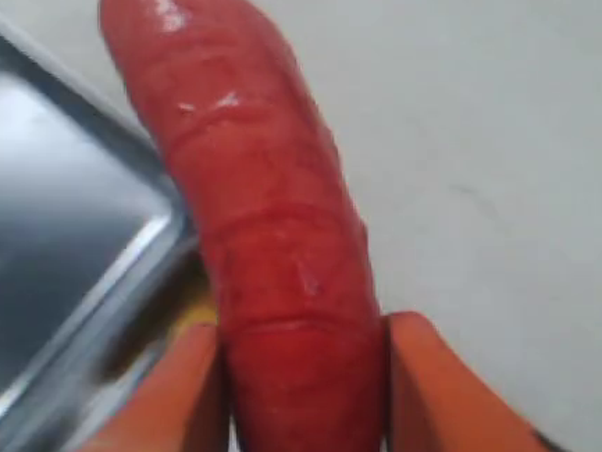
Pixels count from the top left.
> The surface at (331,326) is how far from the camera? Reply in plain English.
The surface at (331,326) sits 10.2 cm from the camera.
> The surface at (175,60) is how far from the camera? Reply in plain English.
The surface at (175,60) sits 10.6 cm from the camera.
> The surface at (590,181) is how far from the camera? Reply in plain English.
The surface at (590,181) sits 27.1 cm from the camera.
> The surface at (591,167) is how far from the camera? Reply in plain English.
The surface at (591,167) sits 27.1 cm from the camera.
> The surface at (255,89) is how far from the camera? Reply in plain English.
The surface at (255,89) sits 10.5 cm from the camera.
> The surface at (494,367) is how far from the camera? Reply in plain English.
The surface at (494,367) sits 26.8 cm from the camera.
